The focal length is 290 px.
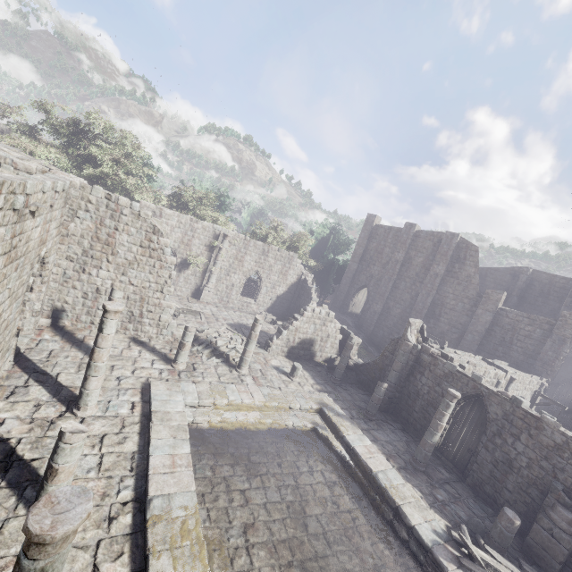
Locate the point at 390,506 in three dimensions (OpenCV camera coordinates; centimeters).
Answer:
(383, 809, 1051)

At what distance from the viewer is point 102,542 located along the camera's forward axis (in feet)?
21.0

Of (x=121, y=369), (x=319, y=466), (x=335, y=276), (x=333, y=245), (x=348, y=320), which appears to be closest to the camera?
(x=319, y=466)

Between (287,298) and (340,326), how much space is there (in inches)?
341

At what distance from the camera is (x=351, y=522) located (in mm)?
9594

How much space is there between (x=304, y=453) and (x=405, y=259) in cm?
2403

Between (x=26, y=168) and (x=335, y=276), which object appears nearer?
(x=26, y=168)

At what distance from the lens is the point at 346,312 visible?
113 ft

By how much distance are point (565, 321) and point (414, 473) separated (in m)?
17.8

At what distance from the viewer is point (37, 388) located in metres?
10.1

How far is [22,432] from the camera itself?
27.3ft

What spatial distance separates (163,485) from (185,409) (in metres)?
3.41

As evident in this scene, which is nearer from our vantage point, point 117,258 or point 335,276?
point 117,258

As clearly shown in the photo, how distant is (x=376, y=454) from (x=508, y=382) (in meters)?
12.5

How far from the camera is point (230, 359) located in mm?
16859

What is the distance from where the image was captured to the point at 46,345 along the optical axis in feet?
40.4

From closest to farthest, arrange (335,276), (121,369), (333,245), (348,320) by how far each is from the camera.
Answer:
(121,369), (348,320), (335,276), (333,245)

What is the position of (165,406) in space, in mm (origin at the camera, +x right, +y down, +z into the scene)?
(-4571, 4571, 10875)

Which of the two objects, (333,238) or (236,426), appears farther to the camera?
(333,238)

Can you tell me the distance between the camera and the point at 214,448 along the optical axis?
10.5 m

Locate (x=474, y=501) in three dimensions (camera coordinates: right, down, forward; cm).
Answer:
(825, 946, 1254)

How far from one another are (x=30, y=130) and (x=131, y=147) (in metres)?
6.70

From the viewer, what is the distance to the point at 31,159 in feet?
53.4
